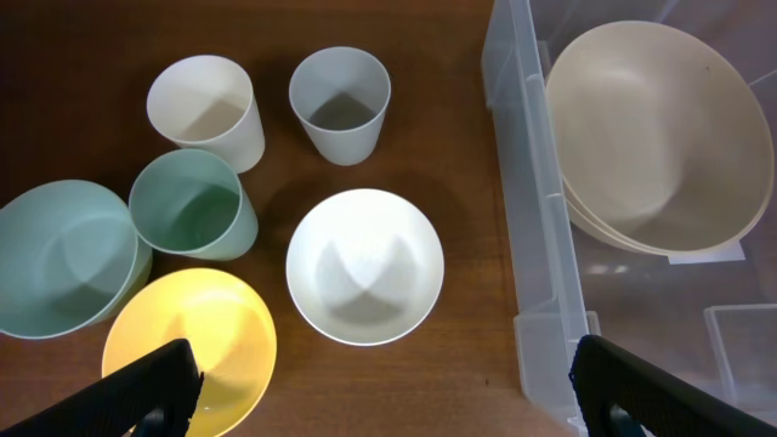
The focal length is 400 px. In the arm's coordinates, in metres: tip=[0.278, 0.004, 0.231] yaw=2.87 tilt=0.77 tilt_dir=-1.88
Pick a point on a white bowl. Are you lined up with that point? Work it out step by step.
White bowl: pixel (366, 265)
Spot straight below the gripper: (378, 351)
Gap right in the image ≈ -0.012 m
Gap up in the image ≈ 0.072 m
Image right, in the arm's axes = (cos(yaw), sin(yaw)) = (cos(2.87), sin(2.87)) = (-0.963, 0.268)
Image up, in the arm's axes = (-sin(yaw), cos(yaw)) = (-0.268, -0.963)
Move = gap right × image right + gap up × image up = -0.012 × (-0.963, 0.268) + 0.072 × (-0.268, -0.963) = (-0.008, -0.073) m
Target = tip + move = (0.278, 0.004) + (-0.008, -0.073) = (0.270, -0.069) m
Distance to move = √((-0.008)² + (-0.073)²) = 0.073 m
Lined up (within 0.02 m)? 0.073 ≥ 0.02, so no
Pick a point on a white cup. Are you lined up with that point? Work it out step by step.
White cup: pixel (200, 103)
Spot straight below the gripper: (378, 351)
Gap right in the image ≈ -0.157 m
Gap up in the image ≈ 0.201 m
Image right, in the arm's axes = (cos(yaw), sin(yaw)) = (cos(2.87), sin(2.87)) = (-0.963, 0.268)
Image up, in the arm's axes = (-sin(yaw), cos(yaw)) = (-0.268, -0.963)
Move = gap right × image right + gap up × image up = -0.157 × (-0.963, 0.268) + 0.201 × (-0.268, -0.963) = (0.097, -0.236) m
Target = tip + move = (0.278, 0.004) + (0.097, -0.236) = (0.375, -0.232) m
Distance to move = √(0.097² + (-0.236)²) = 0.255 m
Lined up (within 0.02 m)? 0.255 ≥ 0.02, so no
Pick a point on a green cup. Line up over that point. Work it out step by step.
Green cup: pixel (192, 213)
Spot straight below the gripper: (378, 351)
Gap right in the image ≈ -0.162 m
Gap up in the image ≈ 0.112 m
Image right, in the arm's axes = (cos(yaw), sin(yaw)) = (cos(2.87), sin(2.87)) = (-0.963, 0.268)
Image up, in the arm's axes = (-sin(yaw), cos(yaw)) = (-0.268, -0.963)
Move = gap right × image right + gap up × image up = -0.162 × (-0.963, 0.268) + 0.112 × (-0.268, -0.963) = (0.126, -0.151) m
Target = tip + move = (0.278, 0.004) + (0.126, -0.151) = (0.404, -0.147) m
Distance to move = √(0.126² + (-0.151)²) = 0.197 m
Lined up before moving (within 0.02 m)? 0.197 ≥ 0.02, so no
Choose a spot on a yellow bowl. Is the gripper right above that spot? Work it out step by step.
Yellow bowl: pixel (198, 305)
Spot straight below the gripper: (378, 351)
Gap right in the image ≈ -0.150 m
Gap up in the image ≈ 0.035 m
Image right, in the arm's axes = (cos(yaw), sin(yaw)) = (cos(2.87), sin(2.87)) = (-0.963, 0.268)
Image up, in the arm's axes = (-sin(yaw), cos(yaw)) = (-0.268, -0.963)
Move = gap right × image right + gap up × image up = -0.150 × (-0.963, 0.268) + 0.035 × (-0.268, -0.963) = (0.135, -0.074) m
Target = tip + move = (0.278, 0.004) + (0.135, -0.074) = (0.413, -0.070) m
Distance to move = √(0.135² + (-0.074)²) = 0.154 m
Lined up (within 0.02 m)? 0.154 ≥ 0.02, so no
